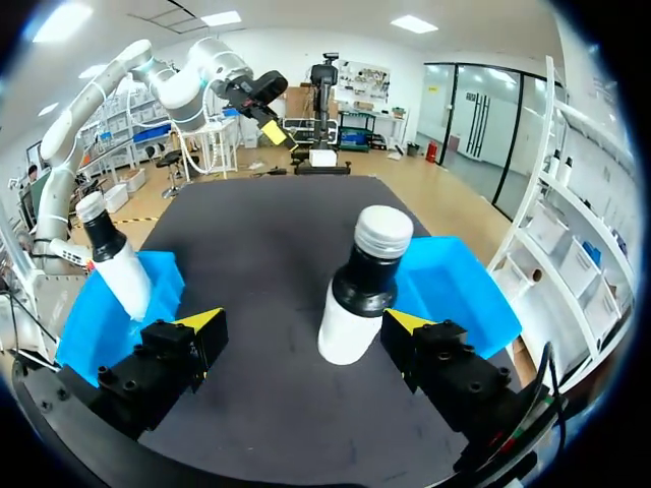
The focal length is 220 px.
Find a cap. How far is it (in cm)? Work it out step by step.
Position in the image: (382, 229)
Endpoints: (357, 224), (410, 240)
Size in pixels = sqrt((410 - 357)^2 + (240 - 224)^2) = 55 px
Actual size ≈ 3.7 cm
Distance from the camera = focal length * actual size / size in pixels = 220 * 3.7 / 55 = 14.8 cm
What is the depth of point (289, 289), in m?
0.335
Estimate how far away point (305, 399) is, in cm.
20.0
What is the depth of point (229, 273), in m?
0.349
